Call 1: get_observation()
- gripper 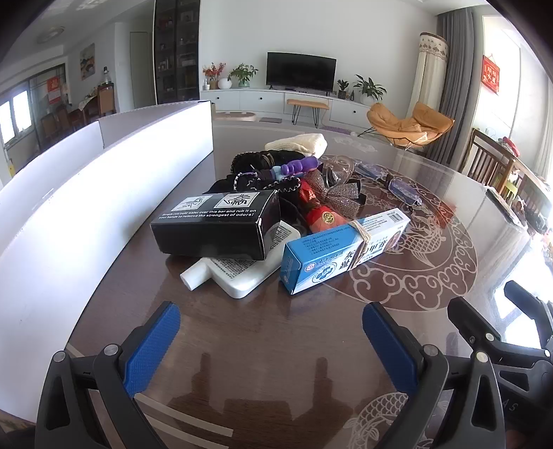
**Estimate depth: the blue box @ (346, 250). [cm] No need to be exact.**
17 cm

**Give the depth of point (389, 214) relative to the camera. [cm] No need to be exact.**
20 cm

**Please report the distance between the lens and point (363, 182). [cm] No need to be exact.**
34 cm

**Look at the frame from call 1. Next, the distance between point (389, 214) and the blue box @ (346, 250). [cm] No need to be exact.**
8 cm

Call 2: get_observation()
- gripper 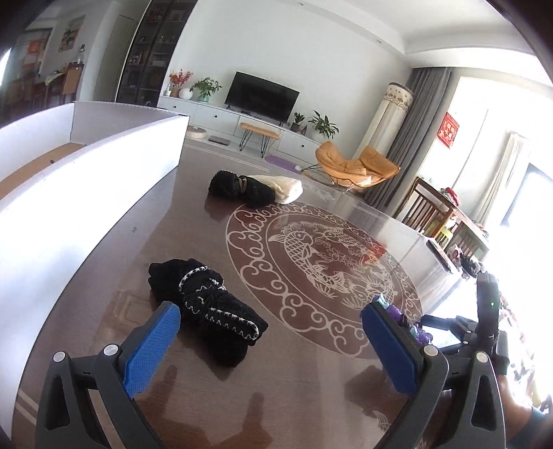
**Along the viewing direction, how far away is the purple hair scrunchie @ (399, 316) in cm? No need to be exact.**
23 cm

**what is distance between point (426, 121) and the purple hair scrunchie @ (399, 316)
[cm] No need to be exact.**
284 cm

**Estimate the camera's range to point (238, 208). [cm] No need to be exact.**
33 cm

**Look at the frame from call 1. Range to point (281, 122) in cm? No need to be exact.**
250 cm

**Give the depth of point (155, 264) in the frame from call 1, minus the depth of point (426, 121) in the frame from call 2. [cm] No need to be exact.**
-182 cm

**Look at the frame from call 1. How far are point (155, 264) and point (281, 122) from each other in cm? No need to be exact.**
267 cm

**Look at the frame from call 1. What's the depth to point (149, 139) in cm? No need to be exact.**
23 cm

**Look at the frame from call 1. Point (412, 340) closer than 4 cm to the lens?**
No

